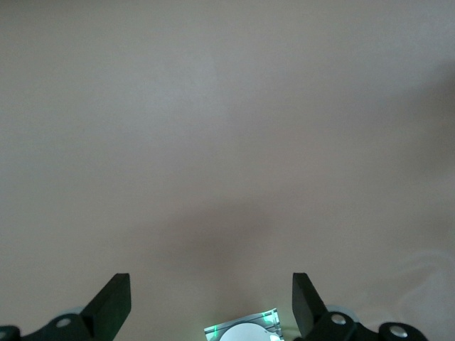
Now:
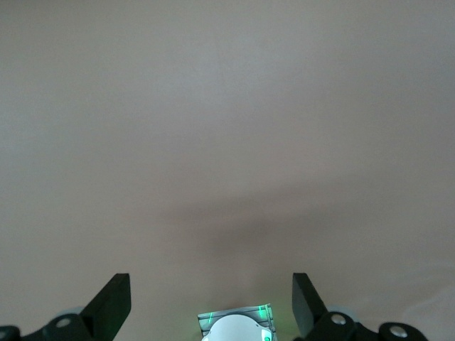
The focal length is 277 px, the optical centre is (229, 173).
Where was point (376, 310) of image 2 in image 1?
[373, 302]
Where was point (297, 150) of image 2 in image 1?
[293, 156]
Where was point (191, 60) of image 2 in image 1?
[188, 73]
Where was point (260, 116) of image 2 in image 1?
[257, 124]
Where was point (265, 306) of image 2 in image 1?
[271, 311]
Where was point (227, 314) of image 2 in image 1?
[234, 324]
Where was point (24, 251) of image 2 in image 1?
[9, 281]
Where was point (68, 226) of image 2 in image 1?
[62, 249]
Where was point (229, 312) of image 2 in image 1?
[236, 322]
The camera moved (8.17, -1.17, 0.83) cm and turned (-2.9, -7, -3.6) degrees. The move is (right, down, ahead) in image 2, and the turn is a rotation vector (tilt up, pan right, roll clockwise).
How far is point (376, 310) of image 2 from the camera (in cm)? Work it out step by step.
Same point in image 1: (373, 302)
Lens distortion: small
With the camera's turn undone = (373, 302) rotated by (2.9, 7, 3.6) degrees = (406, 304)
Parallax in x = 406 - 376 = 30 px
Pixels from centre = 406 - 229 = 177 px
Depth = (focal length * move right - pixels from centre * move ahead) / parallax = (277 * 8.17 - 177 * 0.83) / 30 = (2263.09 - 146.91) / 30 = 2116.18 / 30 = 70.5 cm
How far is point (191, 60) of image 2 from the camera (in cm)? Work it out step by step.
Same point in image 1: (188, 73)
Lens distortion: small
With the camera's turn undone = (188, 73) rotated by (2.9, 7, 3.6) degrees = (228, 56)
Parallax in x = 228 - 191 = 37 px
Pixels from centre = 228 - 229 = -1 px
Depth = (focal length * move right - pixels from centre * move ahead) / parallax = (277 * 8.17 - (-1) * 0.83) / 37 = (2263.09 - (-0.83)) / 37 = 2263.92 / 37 = 61.2 cm
